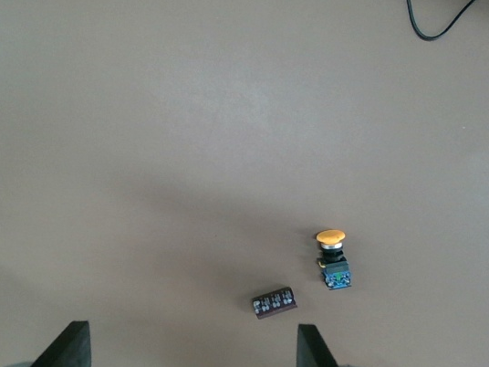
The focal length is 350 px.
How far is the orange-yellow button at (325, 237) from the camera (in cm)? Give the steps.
Real size ~ 3.8 cm
Endpoints: (316, 237), (344, 237)
Apparent size = 344 - 316 = 28 px
Depth = focal length * real size / apparent size = 350 * 3.8 / 28 = 47.5 cm
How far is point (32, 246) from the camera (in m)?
0.55
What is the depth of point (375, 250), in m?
0.52
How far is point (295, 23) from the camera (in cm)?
47.8
